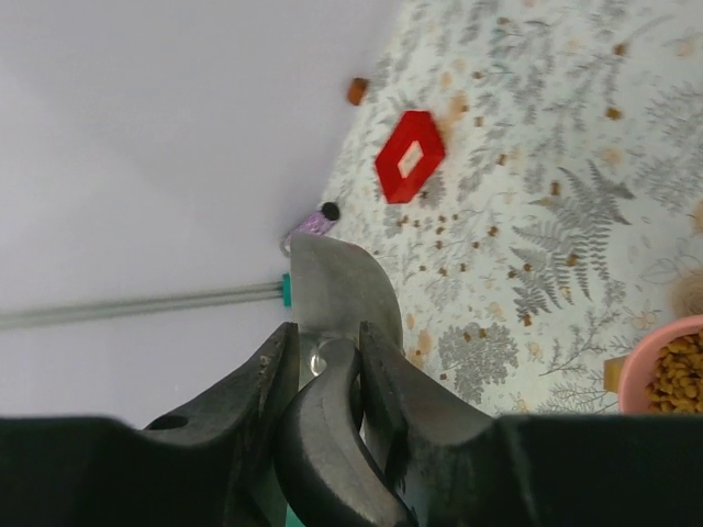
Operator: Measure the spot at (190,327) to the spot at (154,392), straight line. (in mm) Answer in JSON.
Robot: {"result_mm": 160}
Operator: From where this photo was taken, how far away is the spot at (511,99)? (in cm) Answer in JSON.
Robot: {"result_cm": 43.9}
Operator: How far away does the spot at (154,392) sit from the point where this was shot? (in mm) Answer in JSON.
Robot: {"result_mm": 942}
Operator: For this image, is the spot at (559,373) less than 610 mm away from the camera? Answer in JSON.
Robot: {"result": true}
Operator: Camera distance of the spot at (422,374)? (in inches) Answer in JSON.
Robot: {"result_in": 3.8}
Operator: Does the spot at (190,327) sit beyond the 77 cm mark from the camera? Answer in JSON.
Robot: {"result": true}
